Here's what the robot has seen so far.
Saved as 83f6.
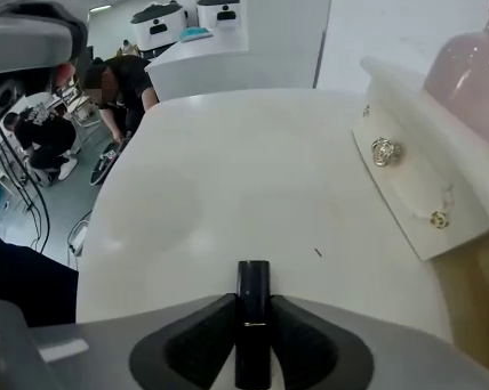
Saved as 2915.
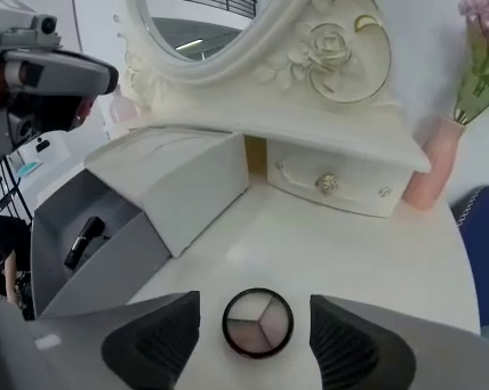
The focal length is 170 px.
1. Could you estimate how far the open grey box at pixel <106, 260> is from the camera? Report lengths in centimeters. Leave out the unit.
11.6
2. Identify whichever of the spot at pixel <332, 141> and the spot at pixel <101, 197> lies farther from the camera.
spot at pixel <101, 197>
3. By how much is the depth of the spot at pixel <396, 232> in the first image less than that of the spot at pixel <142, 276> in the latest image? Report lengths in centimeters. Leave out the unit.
3.1
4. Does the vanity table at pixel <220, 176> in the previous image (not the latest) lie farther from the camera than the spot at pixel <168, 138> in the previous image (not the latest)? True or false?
false
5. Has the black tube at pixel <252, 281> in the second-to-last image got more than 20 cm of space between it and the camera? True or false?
false
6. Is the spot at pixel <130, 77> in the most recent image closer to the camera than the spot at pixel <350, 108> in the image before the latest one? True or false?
false
